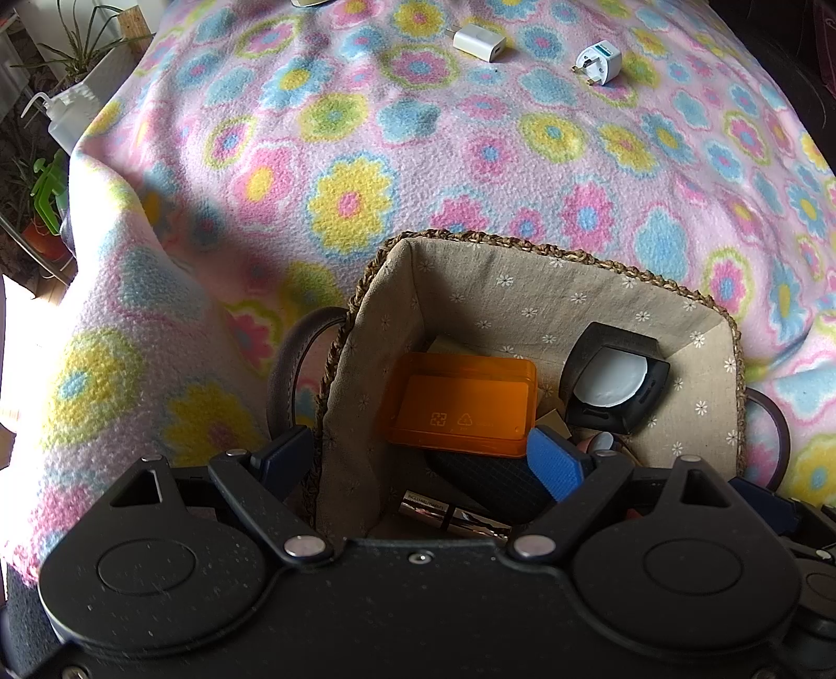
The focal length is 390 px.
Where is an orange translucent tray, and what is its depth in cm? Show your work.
Location: (442, 401)
Edge pixels: (453, 450), (462, 355)
Span in the image = √((462 − 453)² + (450 − 355)²) = 95 px
Physical span ≈ 5.8 cm
Depth = focal length × physical span ÷ span in the image = 390 × 5.8 ÷ 95 = 23.8 cm
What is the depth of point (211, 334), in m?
0.171
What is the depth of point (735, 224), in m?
0.215
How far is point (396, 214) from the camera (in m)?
0.226
